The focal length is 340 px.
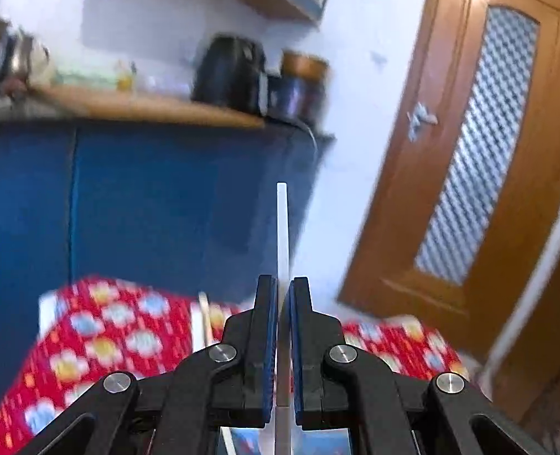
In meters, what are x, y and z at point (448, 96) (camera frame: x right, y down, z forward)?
(0.729, -0.554, 1.267)

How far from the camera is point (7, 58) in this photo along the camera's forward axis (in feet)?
1.951

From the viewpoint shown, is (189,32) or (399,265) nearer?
(189,32)

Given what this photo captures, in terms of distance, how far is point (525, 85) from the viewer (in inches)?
43.27

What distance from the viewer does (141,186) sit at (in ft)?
2.380

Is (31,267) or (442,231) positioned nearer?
(31,267)

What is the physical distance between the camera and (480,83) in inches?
46.98

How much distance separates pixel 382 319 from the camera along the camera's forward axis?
1.615 m

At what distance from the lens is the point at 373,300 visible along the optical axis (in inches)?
63.65

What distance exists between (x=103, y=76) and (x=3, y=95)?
0.390 metres

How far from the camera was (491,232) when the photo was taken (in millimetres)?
1307

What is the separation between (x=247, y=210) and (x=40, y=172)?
0.768m

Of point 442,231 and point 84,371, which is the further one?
point 442,231

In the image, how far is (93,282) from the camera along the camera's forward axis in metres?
0.434

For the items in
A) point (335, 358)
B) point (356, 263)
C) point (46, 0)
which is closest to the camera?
point (335, 358)

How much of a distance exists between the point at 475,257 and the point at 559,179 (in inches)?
20.87

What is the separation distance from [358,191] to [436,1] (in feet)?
3.248

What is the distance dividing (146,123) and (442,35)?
1.298 meters

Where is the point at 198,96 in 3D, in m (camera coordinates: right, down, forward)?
(-0.303, -0.481, 1.174)

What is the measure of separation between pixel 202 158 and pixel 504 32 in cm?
137.4

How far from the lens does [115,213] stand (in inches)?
27.00

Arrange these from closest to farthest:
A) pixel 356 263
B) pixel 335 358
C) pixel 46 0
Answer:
pixel 335 358 < pixel 46 0 < pixel 356 263

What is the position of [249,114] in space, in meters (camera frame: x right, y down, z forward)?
(-0.114, -0.414, 1.206)
